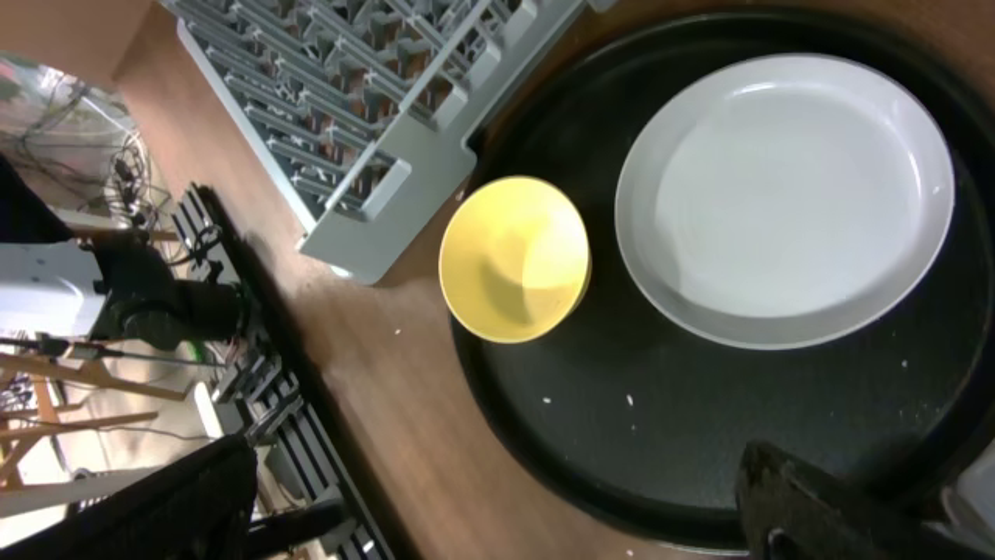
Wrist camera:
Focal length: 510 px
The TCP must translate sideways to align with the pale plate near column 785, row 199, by 7.5 inches to the right.
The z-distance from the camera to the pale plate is 12.9 inches.
